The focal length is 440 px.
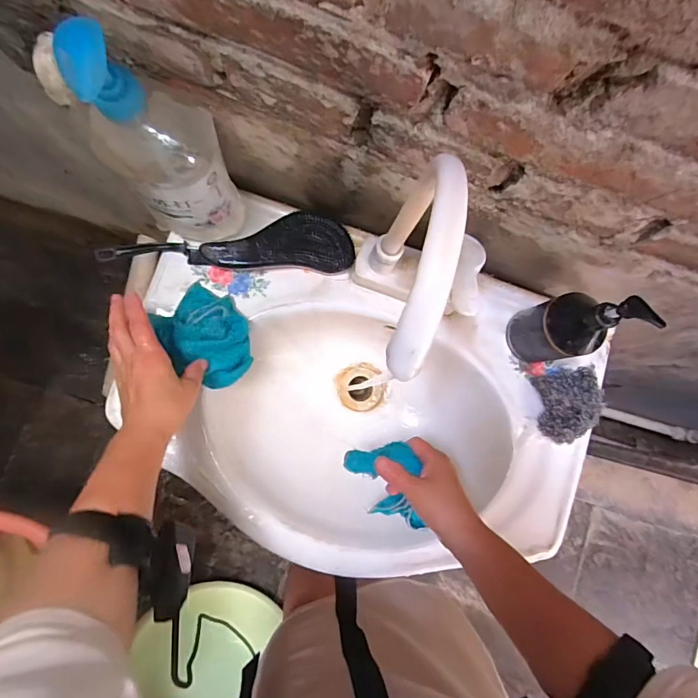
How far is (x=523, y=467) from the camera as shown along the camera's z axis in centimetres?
57.1

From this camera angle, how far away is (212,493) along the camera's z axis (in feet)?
1.726

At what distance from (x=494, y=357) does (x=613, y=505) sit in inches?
42.23

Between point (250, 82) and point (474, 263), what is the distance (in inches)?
10.78

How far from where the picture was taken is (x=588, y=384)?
1.842 feet

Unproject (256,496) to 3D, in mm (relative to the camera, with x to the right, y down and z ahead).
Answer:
(-116, 184, 548)

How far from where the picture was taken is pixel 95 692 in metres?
0.236

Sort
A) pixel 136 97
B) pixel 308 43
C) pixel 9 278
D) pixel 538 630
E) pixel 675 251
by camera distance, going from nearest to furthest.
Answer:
pixel 308 43 → pixel 136 97 → pixel 538 630 → pixel 675 251 → pixel 9 278

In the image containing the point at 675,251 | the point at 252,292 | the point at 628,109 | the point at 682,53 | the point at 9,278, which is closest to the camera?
the point at 682,53

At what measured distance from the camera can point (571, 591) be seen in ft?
4.297

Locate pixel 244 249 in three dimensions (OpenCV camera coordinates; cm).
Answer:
(-12.4, -11.8, 52.3)

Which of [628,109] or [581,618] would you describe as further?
[581,618]

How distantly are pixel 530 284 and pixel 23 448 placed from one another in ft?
4.148

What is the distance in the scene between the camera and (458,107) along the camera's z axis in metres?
0.309

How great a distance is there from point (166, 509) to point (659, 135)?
4.141ft

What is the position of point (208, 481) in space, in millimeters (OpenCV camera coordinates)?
(-169, 159, 527)

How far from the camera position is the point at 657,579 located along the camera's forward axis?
4.422ft

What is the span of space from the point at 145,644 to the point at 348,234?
91.0 cm

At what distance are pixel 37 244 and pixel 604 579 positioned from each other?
194.1 cm

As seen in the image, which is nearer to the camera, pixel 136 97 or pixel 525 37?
pixel 525 37

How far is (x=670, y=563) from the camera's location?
1355 mm

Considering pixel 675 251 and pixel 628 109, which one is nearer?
pixel 628 109

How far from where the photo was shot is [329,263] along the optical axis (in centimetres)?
53.8
